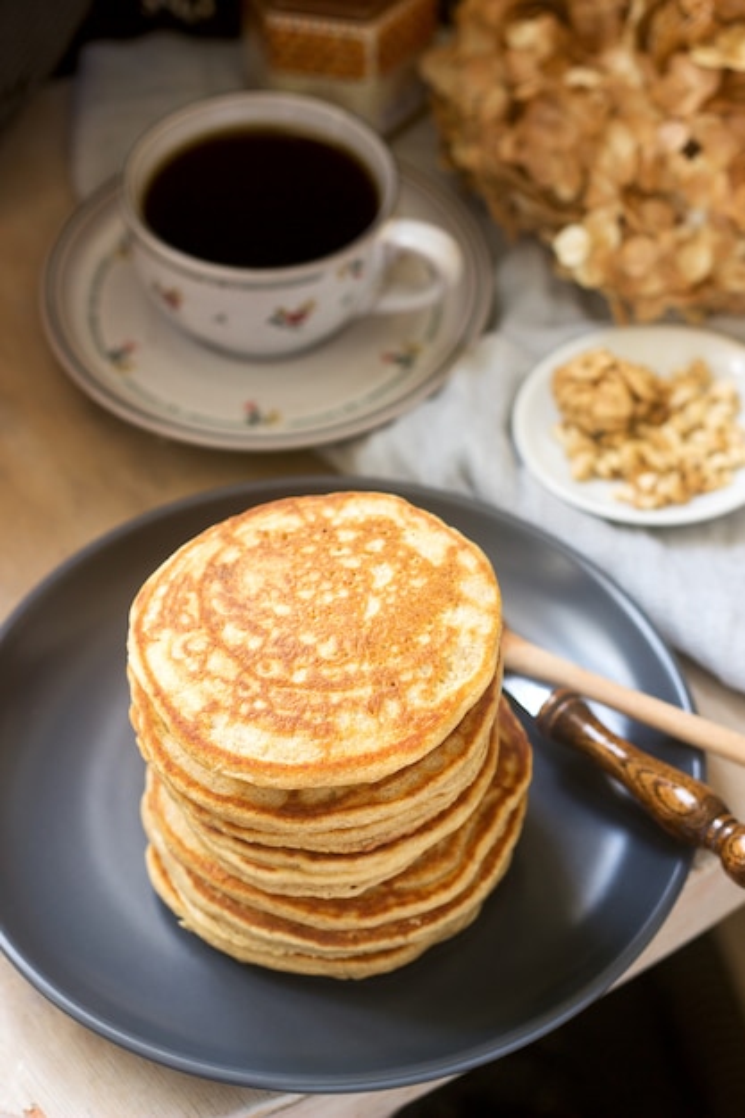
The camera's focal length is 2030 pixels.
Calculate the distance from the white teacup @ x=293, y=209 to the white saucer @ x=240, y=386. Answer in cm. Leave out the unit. 6.5
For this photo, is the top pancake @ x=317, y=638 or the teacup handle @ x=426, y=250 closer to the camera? top pancake
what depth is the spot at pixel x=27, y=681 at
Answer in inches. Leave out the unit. 24.2
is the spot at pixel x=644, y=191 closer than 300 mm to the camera no
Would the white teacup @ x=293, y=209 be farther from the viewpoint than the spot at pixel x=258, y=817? yes
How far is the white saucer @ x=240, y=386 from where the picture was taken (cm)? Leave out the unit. 70.6
